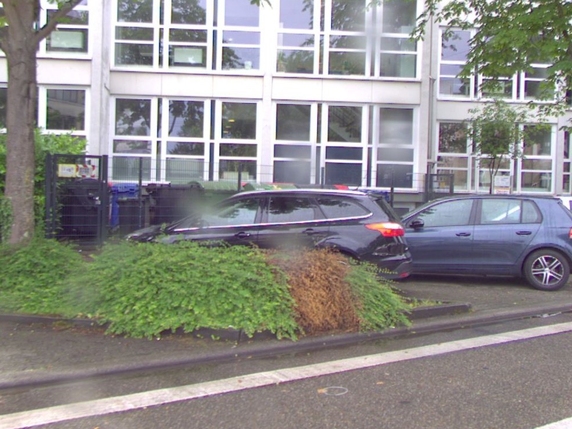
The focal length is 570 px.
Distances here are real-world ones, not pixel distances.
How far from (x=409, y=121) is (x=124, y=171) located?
409 inches

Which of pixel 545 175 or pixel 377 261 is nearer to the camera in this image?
pixel 377 261

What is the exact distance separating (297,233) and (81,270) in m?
2.60

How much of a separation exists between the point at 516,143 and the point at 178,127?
14095 millimetres

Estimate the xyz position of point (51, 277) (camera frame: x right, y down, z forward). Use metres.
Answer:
(-2.80, 0.73, 6.63)

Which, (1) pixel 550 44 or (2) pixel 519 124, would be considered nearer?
(1) pixel 550 44

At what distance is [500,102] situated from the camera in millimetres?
21101

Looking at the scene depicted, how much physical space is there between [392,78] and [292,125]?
535 centimetres

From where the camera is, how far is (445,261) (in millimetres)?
9723

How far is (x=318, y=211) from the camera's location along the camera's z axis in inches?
319

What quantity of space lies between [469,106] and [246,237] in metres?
19.0

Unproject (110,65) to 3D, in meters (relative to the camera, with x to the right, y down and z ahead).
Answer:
(-5.87, -4.80, 18.60)

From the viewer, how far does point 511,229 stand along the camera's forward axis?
9.58 metres

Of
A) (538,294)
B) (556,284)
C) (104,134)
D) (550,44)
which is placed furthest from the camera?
(104,134)

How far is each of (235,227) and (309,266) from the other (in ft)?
6.36

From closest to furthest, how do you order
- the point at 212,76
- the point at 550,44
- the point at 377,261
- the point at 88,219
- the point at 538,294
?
1. the point at 377,261
2. the point at 538,294
3. the point at 88,219
4. the point at 550,44
5. the point at 212,76

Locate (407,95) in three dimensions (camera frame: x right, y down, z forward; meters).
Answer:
(4.11, -3.92, 20.14)

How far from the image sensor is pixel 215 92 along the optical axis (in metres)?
19.1

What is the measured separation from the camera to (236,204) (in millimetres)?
9573

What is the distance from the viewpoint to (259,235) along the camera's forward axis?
8.03 m

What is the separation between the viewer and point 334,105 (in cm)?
2428

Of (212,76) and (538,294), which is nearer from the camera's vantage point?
(538,294)

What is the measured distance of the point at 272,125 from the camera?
1958 cm
